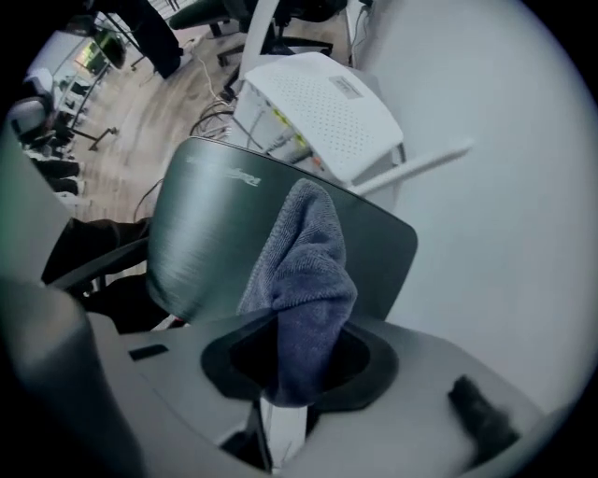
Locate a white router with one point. (326,107)
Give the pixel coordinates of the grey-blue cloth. (304,271)
